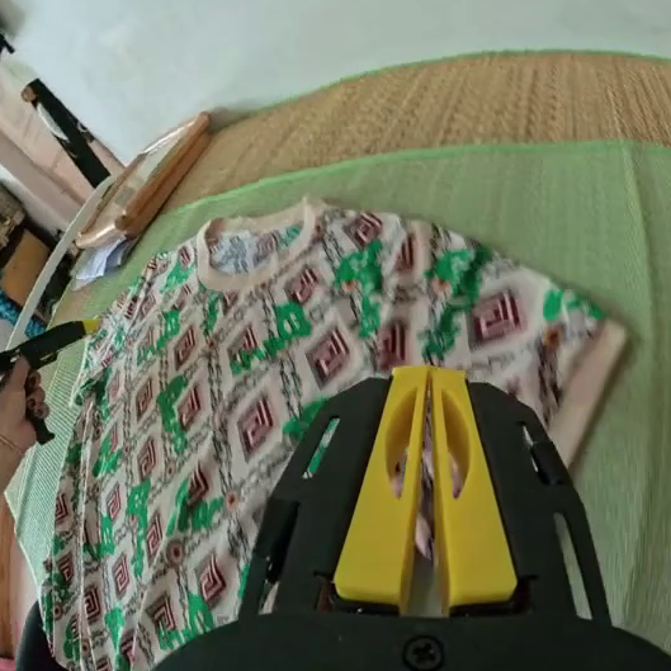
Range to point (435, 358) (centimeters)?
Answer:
23.6
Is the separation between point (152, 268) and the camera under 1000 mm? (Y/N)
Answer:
Y
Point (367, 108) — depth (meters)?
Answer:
0.477
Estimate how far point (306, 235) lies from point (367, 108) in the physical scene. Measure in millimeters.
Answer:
260
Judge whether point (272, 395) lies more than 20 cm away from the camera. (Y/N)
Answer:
Y
